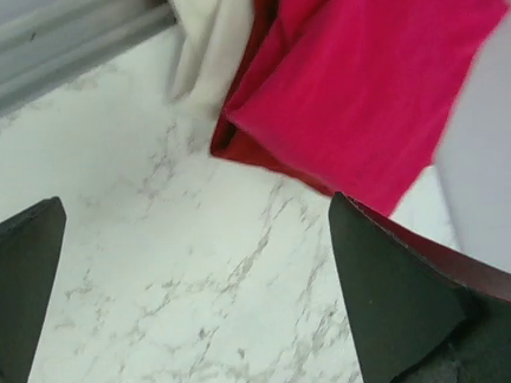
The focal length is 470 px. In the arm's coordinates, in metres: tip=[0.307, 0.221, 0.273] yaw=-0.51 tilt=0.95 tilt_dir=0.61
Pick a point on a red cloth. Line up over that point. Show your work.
Red cloth: at (354, 78)
Where the gripper would land: (29, 157)
Gap right in the image ≈ 0.189 m
Gap up in the image ≈ 0.058 m
Image right, in the arm's axes = (cos(yaw), sin(yaw)) = (cos(-0.51), sin(-0.51)) = (0.873, -0.488)
Image up, in the arm's axes = (-sin(yaw), cos(yaw)) = (0.488, 0.873)
Move = gap right · image right + gap up · image up = 0.189 · (0.873, -0.488) + 0.058 · (0.488, 0.873) = (0.193, -0.042) m
Target = tip + move = (0.307, 0.221) + (0.193, -0.042) = (0.500, 0.179) m
Distance to move = √(0.193² + (-0.042)²) = 0.198 m
Lined up before the move (within 0.02 m)? 0.198 ≥ 0.02, so no
